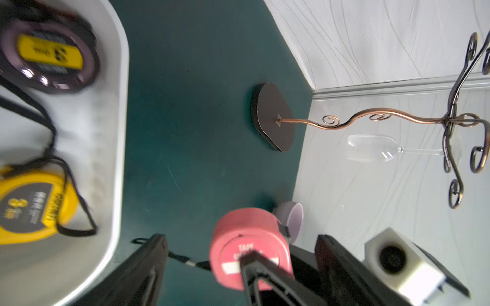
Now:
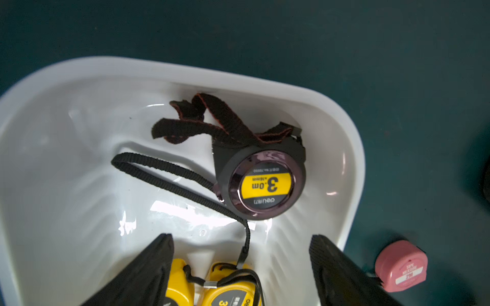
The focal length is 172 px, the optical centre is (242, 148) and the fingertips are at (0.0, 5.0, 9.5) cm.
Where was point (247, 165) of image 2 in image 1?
[23, 26]
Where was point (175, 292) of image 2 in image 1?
out of view
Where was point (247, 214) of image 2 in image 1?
[34, 82]
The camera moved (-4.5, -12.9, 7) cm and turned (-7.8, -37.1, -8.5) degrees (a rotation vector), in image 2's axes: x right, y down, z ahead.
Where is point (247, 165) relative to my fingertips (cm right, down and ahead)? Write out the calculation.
In image 1: (23, 26)
Lens distortion: small
Without the rotation = (23, 26) rotated by (7.8, 37.1, 8.5) degrees = (202, 26)
Disparity in y = 26 − 165 = -139 px
Pixels from centre = 26 − 148 = -122 px
Depth = (focal length × move down − pixels from centre × move ahead) ÷ disparity = (172 × (-12.9) − (-122) × 7) ÷ (-139) = (-2218.8 − (-854)) ÷ (-139) = -1364.8 ÷ (-139) = 9.8 cm
Right of the camera = (x − centre x) × depth ÷ focal length = (247 − 242) × 9.8 ÷ 172 = 0.3 cm
Down from the camera = (y − centre y) × depth ÷ focal length = (165 − 148) × 9.8 ÷ 172 = 1.0 cm
From the fingertips = (right, down, depth) − fingertips = (0.3, 1.0, 9.8) − (0.0, 5.0, 9.5) = (0.3, -4.0, 0.3) cm
Is that point where the fingertips would close? no
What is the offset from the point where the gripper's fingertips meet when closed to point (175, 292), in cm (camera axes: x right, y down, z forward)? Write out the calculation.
In image 1: out of view, so can't triangulate
Estimated depth ≈ 13.4 cm
Right of the camera ≈ -5.3 cm
Down from the camera ≈ 10.6 cm
From the fingertips = (right, down, depth) − fingertips = (-5.3, 10.6, 13.4) − (0.0, 5.0, 9.5) = (-5.3, 5.6, 3.9) cm
Is that point where the fingertips would close? no
